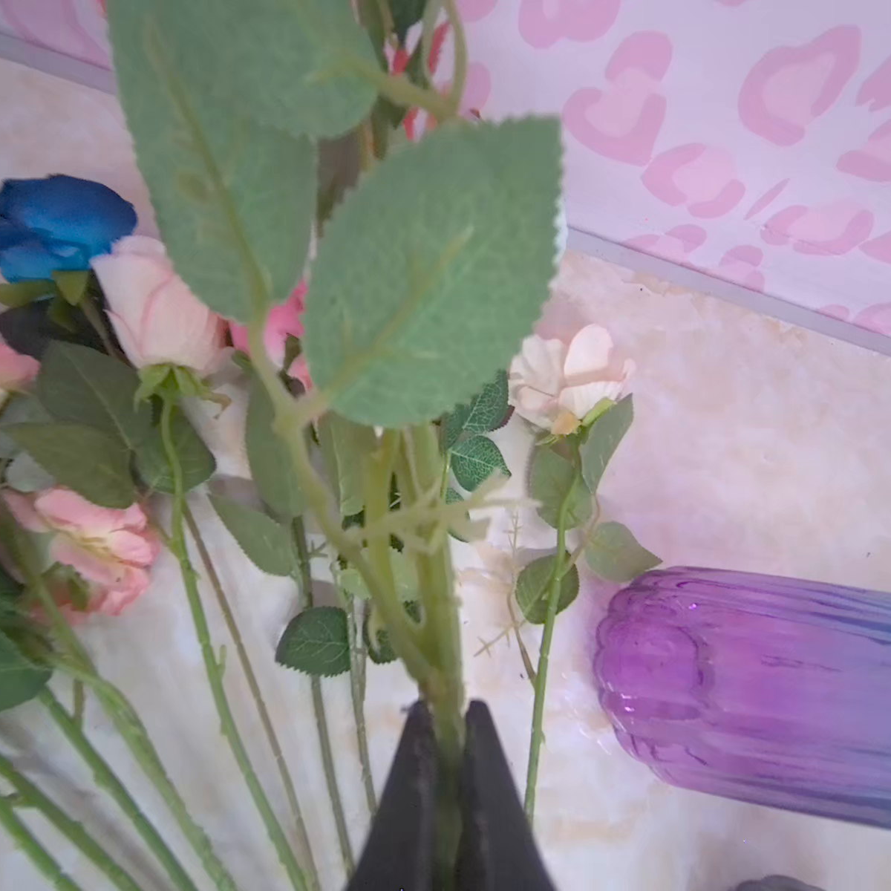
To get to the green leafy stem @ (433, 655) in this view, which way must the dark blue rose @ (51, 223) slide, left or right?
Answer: right
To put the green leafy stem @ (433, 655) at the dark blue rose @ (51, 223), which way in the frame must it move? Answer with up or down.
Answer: up
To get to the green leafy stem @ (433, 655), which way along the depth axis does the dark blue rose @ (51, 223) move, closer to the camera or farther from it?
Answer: closer
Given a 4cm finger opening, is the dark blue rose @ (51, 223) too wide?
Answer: Yes
